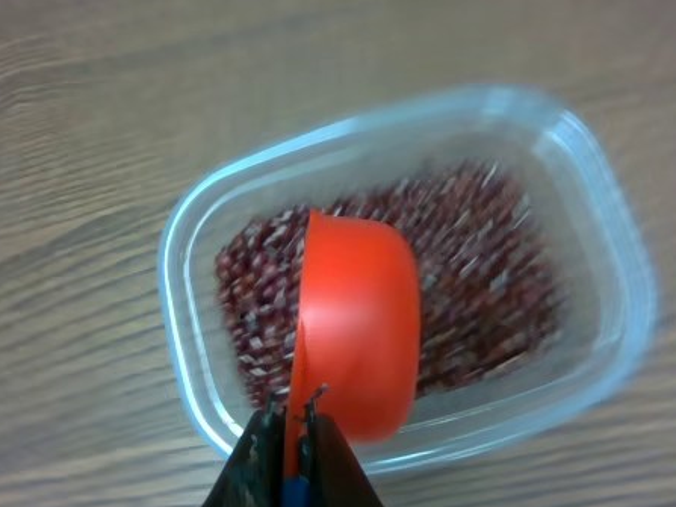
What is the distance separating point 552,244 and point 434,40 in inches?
5.19

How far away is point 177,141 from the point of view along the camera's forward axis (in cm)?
26.1

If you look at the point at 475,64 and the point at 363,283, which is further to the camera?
the point at 475,64

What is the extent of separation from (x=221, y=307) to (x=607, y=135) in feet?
0.667

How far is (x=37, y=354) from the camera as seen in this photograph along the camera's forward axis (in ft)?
0.793

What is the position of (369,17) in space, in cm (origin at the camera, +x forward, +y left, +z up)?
(27.0, -1.7, 12.9)

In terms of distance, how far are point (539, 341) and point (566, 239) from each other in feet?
0.135

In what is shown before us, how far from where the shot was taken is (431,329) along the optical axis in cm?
20.4

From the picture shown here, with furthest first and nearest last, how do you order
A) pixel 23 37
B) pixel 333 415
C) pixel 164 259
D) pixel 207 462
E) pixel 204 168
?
pixel 23 37 → pixel 204 168 → pixel 207 462 → pixel 164 259 → pixel 333 415

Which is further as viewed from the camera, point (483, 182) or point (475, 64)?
point (475, 64)

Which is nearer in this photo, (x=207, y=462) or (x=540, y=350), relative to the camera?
(x=540, y=350)

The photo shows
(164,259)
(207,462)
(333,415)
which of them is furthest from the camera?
(207,462)

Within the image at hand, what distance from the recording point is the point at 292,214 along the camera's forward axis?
0.692 feet

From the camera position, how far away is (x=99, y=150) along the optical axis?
0.263 meters

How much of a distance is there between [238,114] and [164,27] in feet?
0.239

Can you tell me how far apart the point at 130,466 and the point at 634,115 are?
0.300 meters

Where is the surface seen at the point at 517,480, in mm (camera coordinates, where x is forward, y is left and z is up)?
(220, -79, -100)

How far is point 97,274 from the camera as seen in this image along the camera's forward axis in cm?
24.9

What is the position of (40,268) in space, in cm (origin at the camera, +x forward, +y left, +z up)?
(25.1, 15.9, -0.8)

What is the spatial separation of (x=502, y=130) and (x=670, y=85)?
128 mm

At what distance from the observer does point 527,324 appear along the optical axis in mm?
200

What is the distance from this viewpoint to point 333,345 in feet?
0.362

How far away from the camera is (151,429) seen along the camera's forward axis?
0.232 m
